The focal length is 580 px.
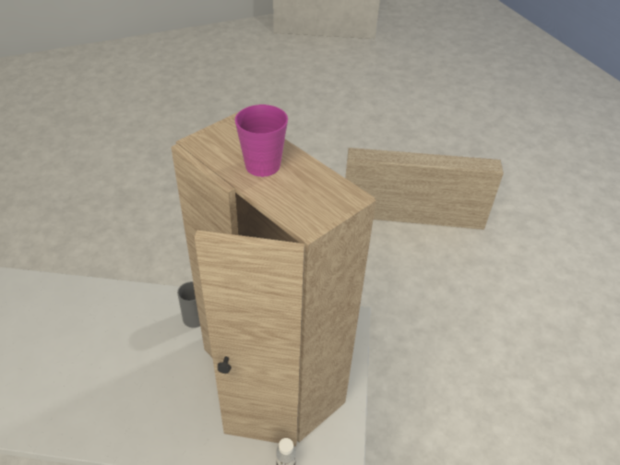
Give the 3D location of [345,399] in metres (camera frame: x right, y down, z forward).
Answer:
(0.084, 0.398, 1.394)

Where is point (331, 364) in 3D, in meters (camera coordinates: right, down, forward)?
(0.044, 0.273, 1.207)

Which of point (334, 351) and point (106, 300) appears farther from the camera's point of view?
point (106, 300)

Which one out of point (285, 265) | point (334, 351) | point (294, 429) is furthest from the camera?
point (294, 429)

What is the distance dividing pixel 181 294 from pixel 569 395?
159.8 cm

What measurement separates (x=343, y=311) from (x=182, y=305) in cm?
55.0

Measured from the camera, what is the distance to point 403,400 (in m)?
2.232

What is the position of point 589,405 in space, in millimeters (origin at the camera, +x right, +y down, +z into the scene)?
(1046, 650, 2253)

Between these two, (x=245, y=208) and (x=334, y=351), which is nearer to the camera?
(x=334, y=351)

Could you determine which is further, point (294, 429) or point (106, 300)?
point (106, 300)

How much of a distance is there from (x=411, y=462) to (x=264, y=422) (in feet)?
3.283

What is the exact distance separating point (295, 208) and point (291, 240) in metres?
0.295

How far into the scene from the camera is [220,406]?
1.242m

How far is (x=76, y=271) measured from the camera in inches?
103.36

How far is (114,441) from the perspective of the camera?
51.50 inches

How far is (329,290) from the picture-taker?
3.312 ft

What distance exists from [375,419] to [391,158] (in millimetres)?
1173

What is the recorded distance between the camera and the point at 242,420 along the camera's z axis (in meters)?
1.271

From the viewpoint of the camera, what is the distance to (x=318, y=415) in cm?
132.1

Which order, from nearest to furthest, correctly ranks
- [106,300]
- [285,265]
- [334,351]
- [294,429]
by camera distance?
[285,265] → [334,351] → [294,429] → [106,300]

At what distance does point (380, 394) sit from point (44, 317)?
1.273 metres

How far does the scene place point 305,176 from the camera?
98.8 cm

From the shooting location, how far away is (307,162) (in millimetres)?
1016
